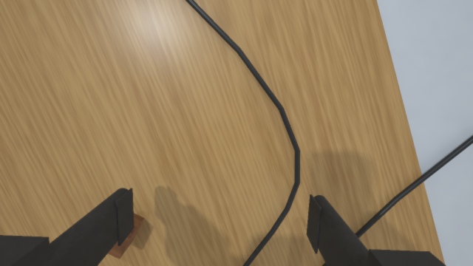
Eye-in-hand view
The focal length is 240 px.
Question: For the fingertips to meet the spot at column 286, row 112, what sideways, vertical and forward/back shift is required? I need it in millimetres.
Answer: 39 millimetres to the right, 50 millimetres up, 30 millimetres forward

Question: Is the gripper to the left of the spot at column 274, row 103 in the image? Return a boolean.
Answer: true

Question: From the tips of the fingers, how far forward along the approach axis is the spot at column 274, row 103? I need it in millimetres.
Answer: 27 millimetres

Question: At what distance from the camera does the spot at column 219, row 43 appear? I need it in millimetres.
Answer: 142 millimetres

